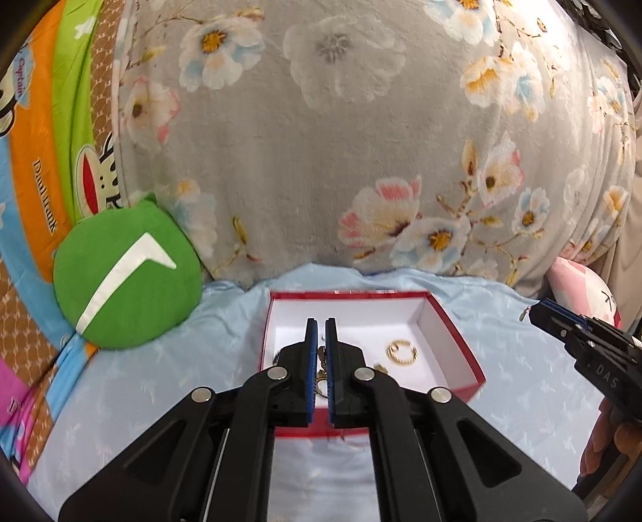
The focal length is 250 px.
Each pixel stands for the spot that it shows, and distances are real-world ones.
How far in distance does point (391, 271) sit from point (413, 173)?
0.263 m

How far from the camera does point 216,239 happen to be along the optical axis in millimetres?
524

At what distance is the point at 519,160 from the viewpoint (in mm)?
429

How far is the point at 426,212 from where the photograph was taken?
522mm

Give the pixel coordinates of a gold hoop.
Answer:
(401, 352)

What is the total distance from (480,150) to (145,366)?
81.7 centimetres

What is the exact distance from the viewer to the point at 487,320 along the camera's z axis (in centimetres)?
51.4

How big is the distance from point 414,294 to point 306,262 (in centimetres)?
26.1

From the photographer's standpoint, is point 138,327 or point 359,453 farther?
point 138,327

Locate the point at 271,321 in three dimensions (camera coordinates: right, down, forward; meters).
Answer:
(-0.087, 0.106, 0.417)

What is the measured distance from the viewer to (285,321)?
1.603ft

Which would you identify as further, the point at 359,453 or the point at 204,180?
the point at 204,180

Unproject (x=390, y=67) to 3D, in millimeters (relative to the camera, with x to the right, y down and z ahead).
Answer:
(125, -346, 329)

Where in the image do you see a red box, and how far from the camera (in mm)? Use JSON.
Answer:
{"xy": [453, 333], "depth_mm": 385}

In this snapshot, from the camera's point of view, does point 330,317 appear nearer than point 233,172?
No

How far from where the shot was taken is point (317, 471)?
23.8 cm

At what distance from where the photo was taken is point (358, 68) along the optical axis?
1.095 feet

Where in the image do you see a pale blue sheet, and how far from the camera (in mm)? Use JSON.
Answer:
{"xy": [160, 381], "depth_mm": 329}

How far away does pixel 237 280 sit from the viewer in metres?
0.599

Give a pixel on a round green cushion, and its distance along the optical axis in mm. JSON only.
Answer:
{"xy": [126, 276], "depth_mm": 370}

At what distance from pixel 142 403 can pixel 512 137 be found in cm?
92.4

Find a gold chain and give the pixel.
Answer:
(322, 375)

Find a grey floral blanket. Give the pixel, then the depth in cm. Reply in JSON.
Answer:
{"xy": [321, 140], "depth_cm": 41.7}
